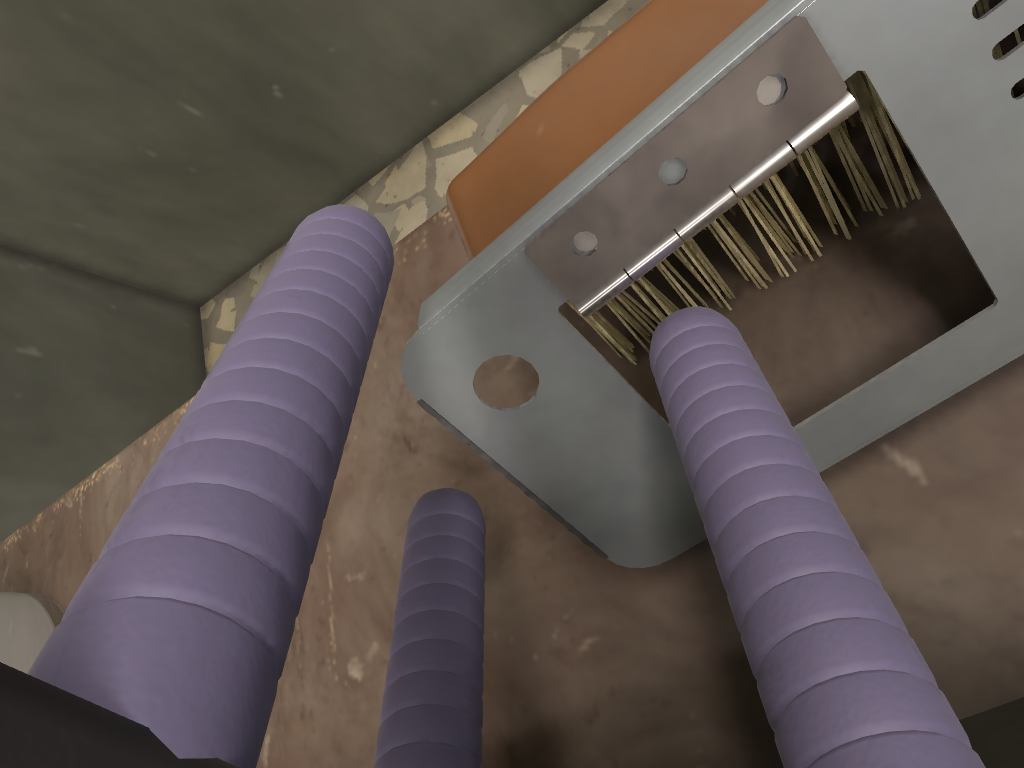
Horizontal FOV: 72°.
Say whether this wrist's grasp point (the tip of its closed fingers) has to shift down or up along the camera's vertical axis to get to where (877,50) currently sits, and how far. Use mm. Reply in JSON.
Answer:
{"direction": "up", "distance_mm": 48}

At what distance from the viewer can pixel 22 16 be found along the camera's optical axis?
0.98 meters

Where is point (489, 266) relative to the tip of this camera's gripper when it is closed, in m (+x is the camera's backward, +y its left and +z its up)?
(0.012, 0.001, 0.018)

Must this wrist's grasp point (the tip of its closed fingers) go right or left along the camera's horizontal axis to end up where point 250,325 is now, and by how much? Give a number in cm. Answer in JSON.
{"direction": "left", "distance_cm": 2.8}

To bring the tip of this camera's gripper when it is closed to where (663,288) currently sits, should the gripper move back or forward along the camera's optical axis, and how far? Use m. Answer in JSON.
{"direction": "forward", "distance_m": 0.052}

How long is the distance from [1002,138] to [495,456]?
10.8cm

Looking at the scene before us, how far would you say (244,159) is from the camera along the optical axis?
131.0 centimetres

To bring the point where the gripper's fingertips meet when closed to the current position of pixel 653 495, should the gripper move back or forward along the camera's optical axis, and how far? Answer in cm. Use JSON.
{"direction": "forward", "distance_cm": 1.8}

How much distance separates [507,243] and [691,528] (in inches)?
3.21

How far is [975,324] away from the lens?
13.6 centimetres

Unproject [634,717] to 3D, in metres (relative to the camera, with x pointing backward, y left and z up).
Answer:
(-0.174, -0.030, -0.082)

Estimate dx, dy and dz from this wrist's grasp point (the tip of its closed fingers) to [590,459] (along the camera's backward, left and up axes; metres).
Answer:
(-0.012, -0.020, -0.020)

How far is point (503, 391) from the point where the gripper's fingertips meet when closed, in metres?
0.07

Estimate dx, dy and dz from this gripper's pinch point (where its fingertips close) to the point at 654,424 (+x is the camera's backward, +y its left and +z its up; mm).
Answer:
(-7, -33, -12)

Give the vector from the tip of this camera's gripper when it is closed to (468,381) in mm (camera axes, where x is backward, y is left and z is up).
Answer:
(-1, 6, -3)

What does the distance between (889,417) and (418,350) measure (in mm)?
99

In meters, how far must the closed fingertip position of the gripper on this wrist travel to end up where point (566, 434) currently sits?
0.02

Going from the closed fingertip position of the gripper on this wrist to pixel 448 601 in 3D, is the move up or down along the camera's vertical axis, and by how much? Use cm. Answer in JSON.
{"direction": "down", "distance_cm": 4.3}

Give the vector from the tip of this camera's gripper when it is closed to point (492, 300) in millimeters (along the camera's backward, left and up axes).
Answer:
(9, 1, 12)

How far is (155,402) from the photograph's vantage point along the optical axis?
4.853ft
